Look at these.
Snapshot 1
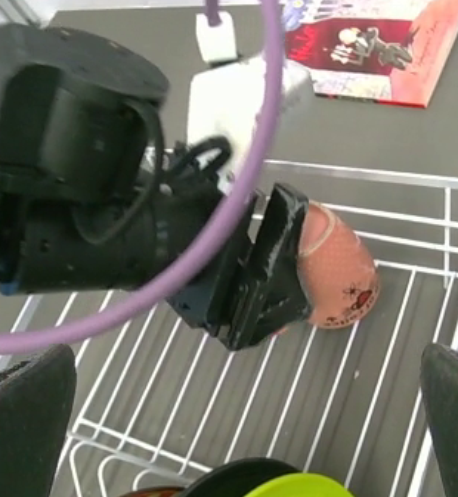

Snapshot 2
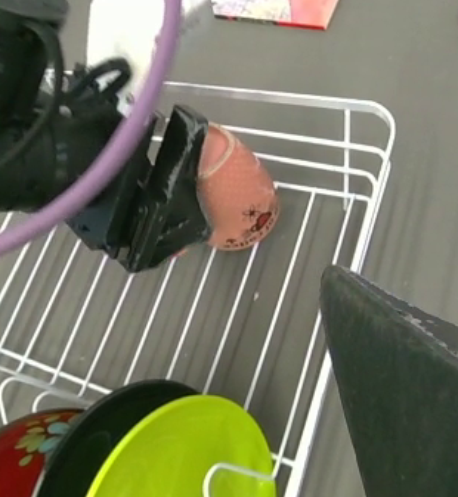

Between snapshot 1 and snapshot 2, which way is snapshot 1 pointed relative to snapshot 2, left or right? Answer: left
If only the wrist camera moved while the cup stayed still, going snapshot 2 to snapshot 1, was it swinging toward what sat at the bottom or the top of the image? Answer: the top
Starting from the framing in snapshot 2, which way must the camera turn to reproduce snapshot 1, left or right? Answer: left
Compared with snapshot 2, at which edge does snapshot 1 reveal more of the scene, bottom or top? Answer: top
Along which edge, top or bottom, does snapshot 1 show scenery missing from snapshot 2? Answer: top
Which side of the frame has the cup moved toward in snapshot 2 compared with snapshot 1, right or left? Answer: left
